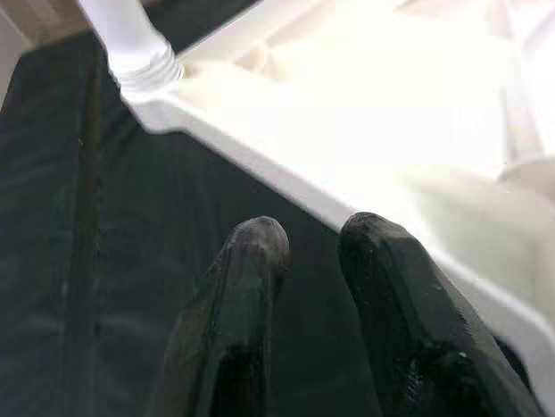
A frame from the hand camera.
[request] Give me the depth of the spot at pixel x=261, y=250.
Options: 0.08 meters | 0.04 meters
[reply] 0.08 meters
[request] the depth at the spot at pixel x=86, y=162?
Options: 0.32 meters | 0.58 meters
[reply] 0.32 meters
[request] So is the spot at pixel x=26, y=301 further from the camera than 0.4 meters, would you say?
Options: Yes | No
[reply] No
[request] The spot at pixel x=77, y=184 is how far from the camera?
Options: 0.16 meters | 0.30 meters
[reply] 0.30 meters
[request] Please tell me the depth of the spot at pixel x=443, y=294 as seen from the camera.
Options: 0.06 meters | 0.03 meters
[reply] 0.06 meters
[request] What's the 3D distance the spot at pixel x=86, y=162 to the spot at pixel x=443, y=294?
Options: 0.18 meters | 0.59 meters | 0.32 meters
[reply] 0.32 meters
